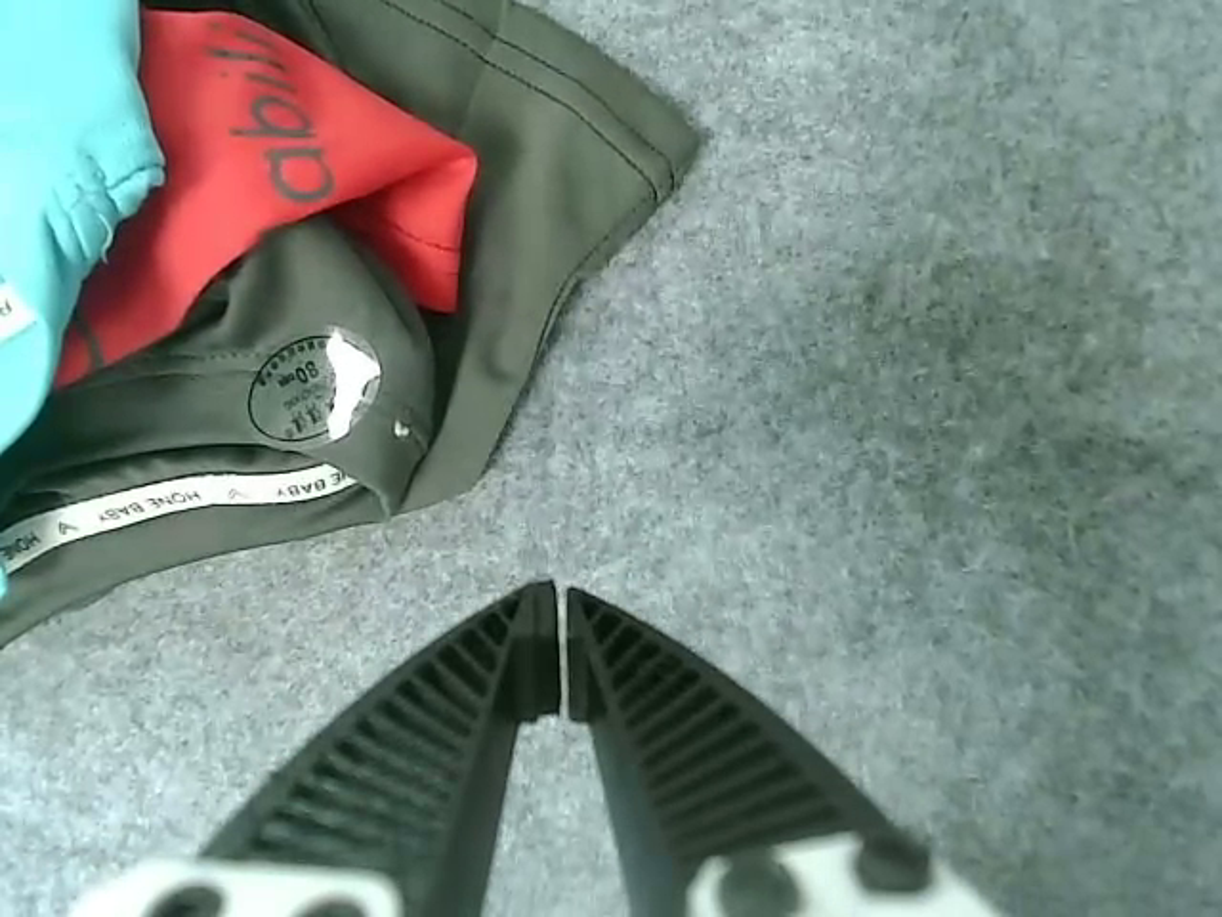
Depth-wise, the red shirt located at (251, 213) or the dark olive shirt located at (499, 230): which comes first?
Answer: the red shirt
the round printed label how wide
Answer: approximately 0.023 m
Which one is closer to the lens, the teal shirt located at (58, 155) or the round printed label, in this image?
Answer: the teal shirt
